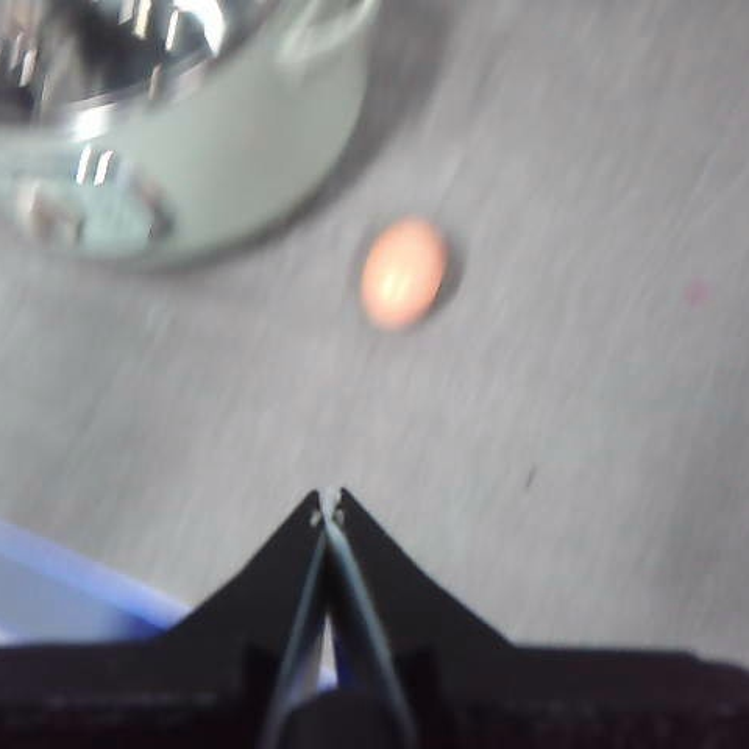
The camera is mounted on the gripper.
How far must the end effector move forward until its tips are level with the lid at (2, 61)? Answer in a sentence. -> To be level with the lid at (2, 61), the gripper must still advance 0.367 m.
What lateral correction lines the TCP up with the egg at (408, 256)? Answer in a sentence. -> The horizontal offset in the image from the tool tip to the egg at (408, 256) is 0.043 m to the right.
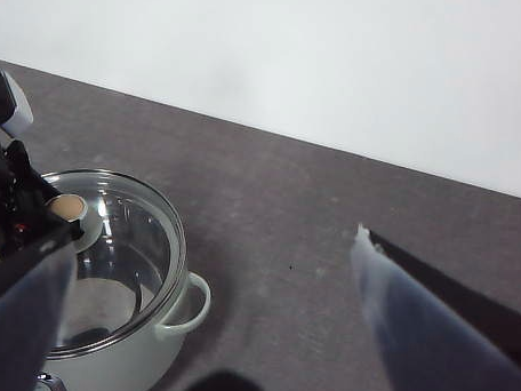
How far must the end effector move forward until its tips are level with the pot at (96, 342)? Answer in a sentence. -> To be level with the pot at (96, 342), the gripper must still advance 0.244 m.
What lateral correction lines the TCP up with the pot at (96, 342)? Answer in a sentence. -> The horizontal offset in the image from the tool tip to the pot at (96, 342) is 0.104 m to the left.
